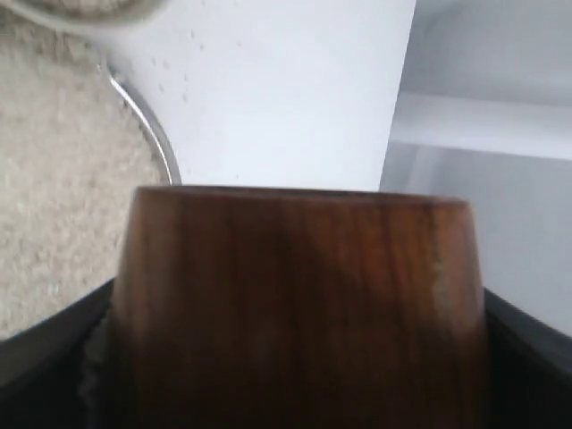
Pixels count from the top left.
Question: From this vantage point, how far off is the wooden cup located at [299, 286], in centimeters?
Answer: 7.4 cm

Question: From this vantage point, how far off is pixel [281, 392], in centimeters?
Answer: 7.1 cm

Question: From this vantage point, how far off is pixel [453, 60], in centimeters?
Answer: 59.1 cm

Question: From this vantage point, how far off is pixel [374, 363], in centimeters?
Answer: 7.4 cm

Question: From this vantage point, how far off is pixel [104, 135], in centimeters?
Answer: 23.2 cm

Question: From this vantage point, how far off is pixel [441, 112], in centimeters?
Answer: 56.7 cm

